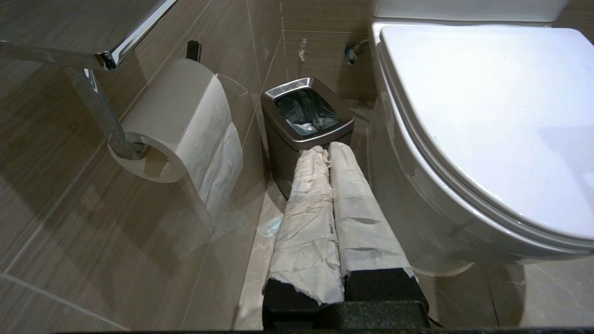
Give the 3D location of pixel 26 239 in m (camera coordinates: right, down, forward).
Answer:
(-0.190, 0.049, 0.210)

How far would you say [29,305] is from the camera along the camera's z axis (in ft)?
0.706

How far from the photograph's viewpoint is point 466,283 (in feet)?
2.240

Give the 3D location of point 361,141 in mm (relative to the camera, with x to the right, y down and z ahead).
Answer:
(227, -102, 1042)

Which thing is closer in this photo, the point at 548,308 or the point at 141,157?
the point at 141,157

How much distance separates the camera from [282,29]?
1.017 m

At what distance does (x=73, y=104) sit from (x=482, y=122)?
49.9 centimetres

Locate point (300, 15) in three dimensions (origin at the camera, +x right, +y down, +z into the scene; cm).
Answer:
(1.3, -50.6, 97.3)

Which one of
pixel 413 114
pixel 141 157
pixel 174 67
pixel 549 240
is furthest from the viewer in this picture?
pixel 413 114

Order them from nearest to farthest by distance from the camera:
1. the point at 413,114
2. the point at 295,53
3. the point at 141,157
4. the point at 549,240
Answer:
the point at 141,157 → the point at 549,240 → the point at 413,114 → the point at 295,53

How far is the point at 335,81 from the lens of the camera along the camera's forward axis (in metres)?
1.138

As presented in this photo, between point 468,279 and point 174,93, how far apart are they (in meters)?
0.739

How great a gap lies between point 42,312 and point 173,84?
202mm

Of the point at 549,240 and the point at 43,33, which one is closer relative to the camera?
the point at 43,33

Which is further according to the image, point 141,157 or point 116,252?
point 116,252

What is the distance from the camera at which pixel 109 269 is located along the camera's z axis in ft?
0.957

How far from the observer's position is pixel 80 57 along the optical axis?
132mm

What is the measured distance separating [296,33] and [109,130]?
95.0 centimetres

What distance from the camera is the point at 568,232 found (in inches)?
13.26

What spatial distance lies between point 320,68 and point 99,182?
962 millimetres

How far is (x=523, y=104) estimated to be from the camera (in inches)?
18.29

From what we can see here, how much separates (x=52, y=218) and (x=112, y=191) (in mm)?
63

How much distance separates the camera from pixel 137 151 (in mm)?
222
